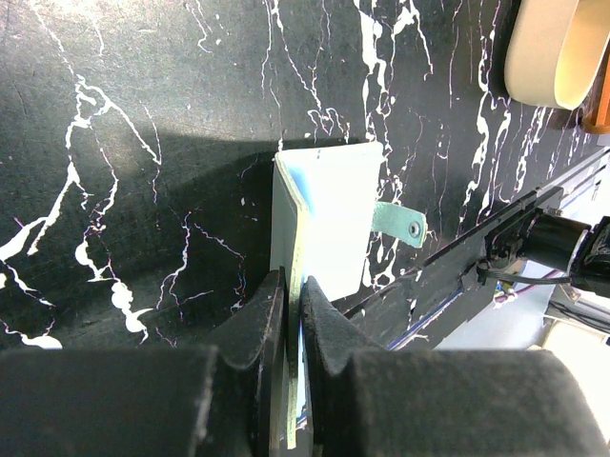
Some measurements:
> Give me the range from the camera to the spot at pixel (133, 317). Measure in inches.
6.7
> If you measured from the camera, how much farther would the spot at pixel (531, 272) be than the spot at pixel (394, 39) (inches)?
13.6
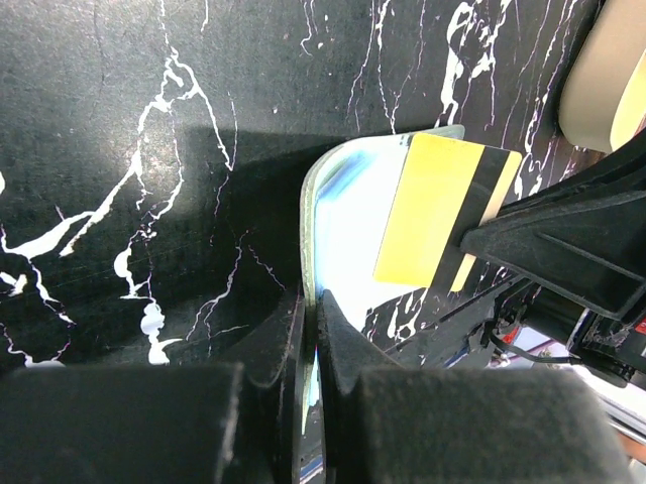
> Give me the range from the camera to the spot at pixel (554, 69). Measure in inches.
11.4
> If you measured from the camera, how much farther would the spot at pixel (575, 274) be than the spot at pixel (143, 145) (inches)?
3.1
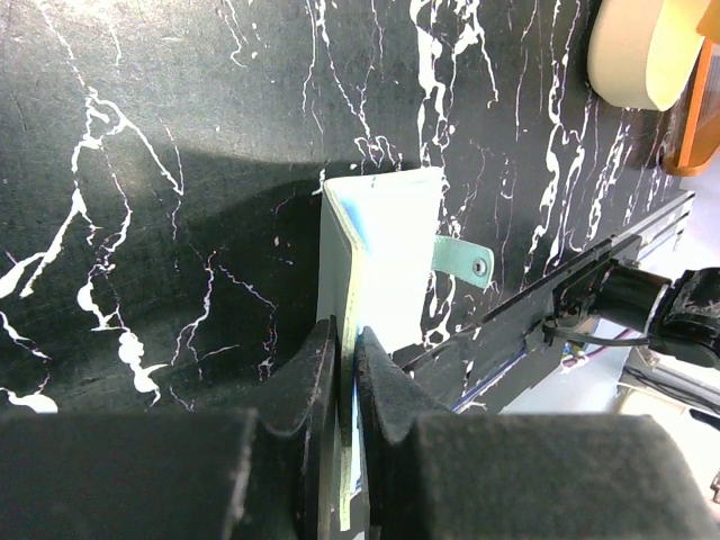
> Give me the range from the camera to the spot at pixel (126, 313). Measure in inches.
6.2
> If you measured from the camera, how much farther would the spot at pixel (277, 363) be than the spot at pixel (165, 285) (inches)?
2.0
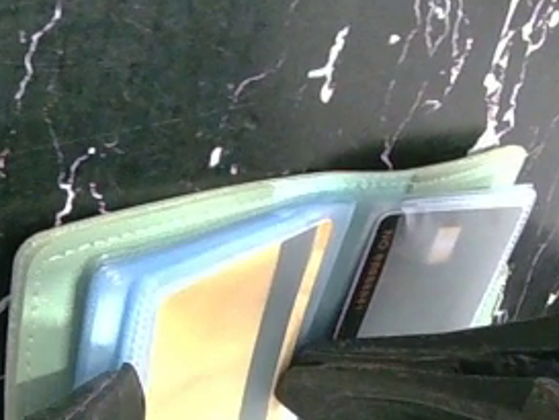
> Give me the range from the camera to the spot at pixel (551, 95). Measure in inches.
9.7
